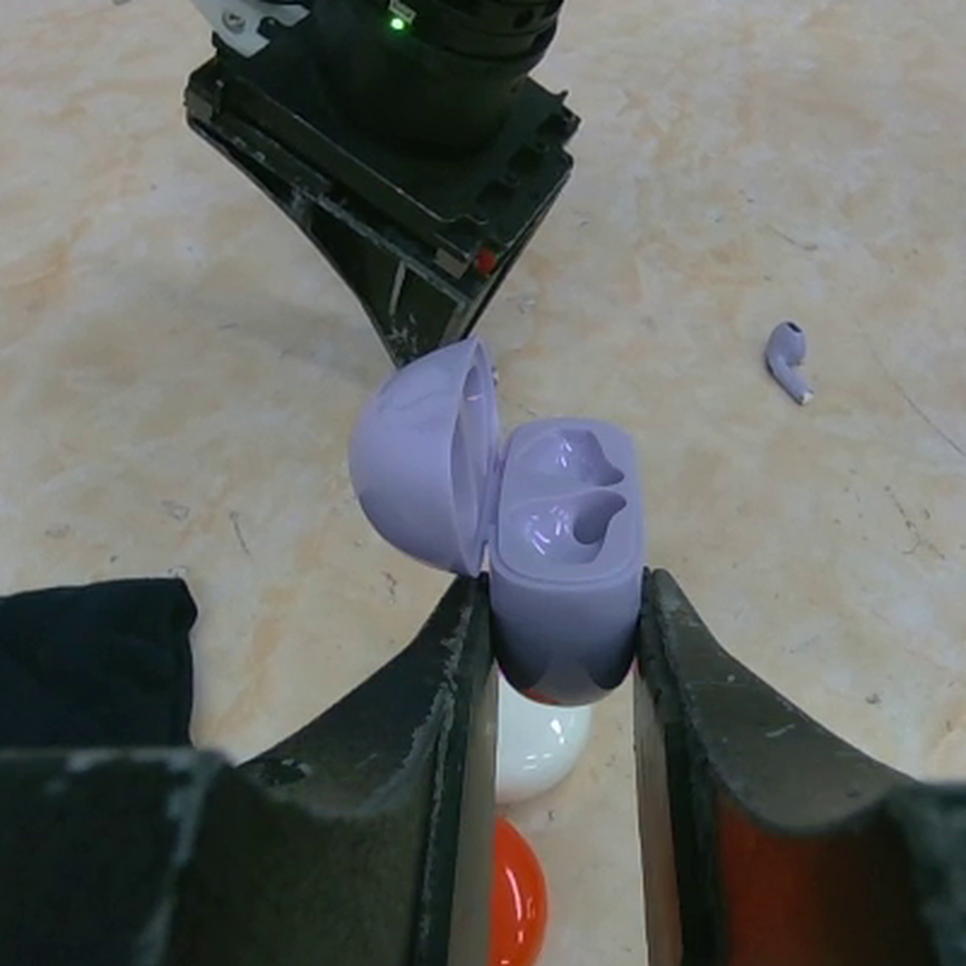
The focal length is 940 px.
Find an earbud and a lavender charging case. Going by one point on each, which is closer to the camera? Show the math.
Earbud: pixel (786, 340), depth ≈ 35.1 cm
Lavender charging case: pixel (550, 507), depth ≈ 12.5 cm
Depths: 12.5 < 35.1
Answer: lavender charging case
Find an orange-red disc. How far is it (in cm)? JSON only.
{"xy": [519, 894], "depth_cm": 22.3}
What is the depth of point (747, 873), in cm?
6.3
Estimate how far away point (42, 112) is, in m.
0.476
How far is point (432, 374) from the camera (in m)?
0.125
